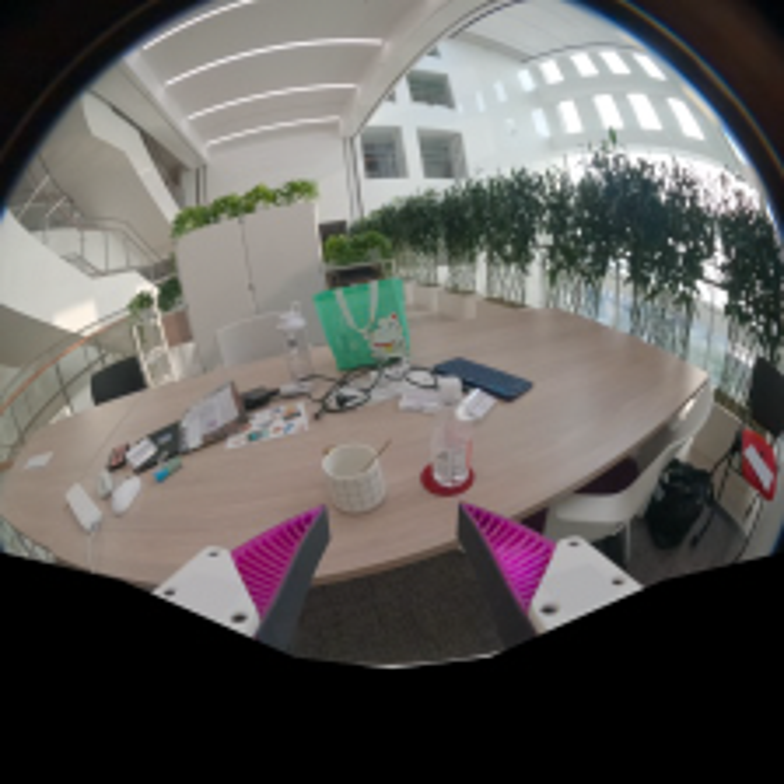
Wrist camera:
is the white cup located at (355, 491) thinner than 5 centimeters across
No
